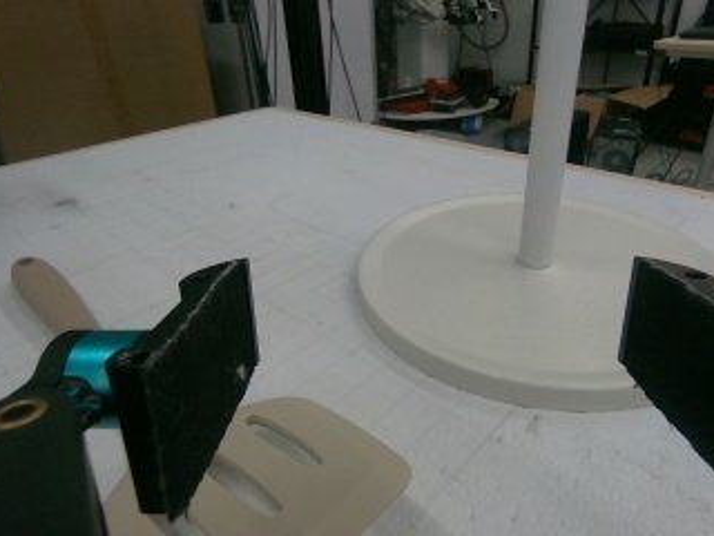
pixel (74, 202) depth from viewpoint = 44.5 centimetres.
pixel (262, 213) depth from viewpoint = 39.3 centimetres.
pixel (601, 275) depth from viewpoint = 25.6 centimetres.
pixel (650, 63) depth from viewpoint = 249.0 centimetres.
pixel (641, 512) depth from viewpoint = 15.3 centimetres.
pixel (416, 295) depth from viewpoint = 25.4 centimetres.
